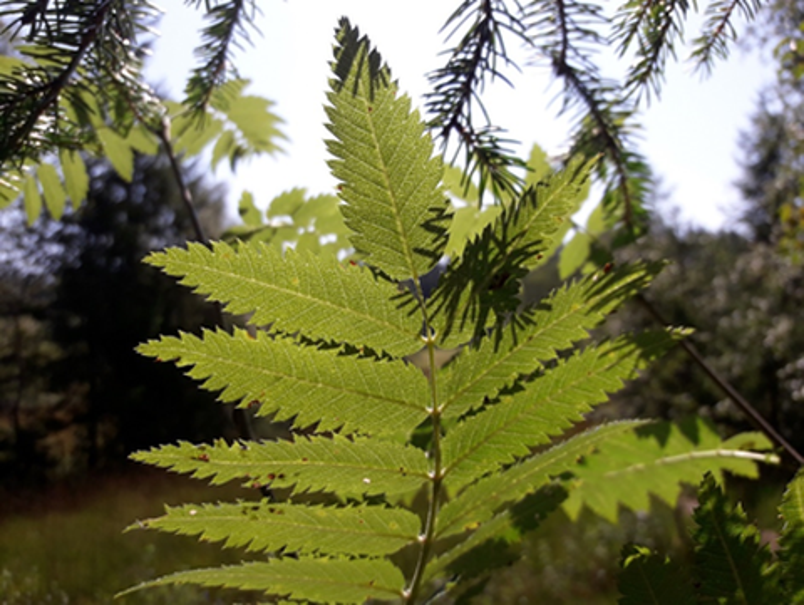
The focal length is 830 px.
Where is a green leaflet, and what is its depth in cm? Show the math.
Pixel: (300, 465)
Edge pixels: (133, 458), (424, 471)
Size in pixels = sqrt((424 - 133)^2 + (471 - 458)^2) = 291 px
Real size: about 4.9 cm
Depth = focal length * real size / size in pixels = 830 * 4.9 / 291 = 14.0 cm
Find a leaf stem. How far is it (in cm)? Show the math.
Pixel: (434, 470)
Edge pixels: (414, 600), (421, 299)
Size in pixels = sqrt((421 - 414)^2 + (600 - 299)^2) = 301 px
Real size: about 5.4 cm
Depth = focal length * real size / size in pixels = 830 * 5.4 / 301 = 14.9 cm
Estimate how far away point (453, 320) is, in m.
0.137
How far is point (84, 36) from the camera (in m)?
0.180
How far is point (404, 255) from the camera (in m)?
0.133
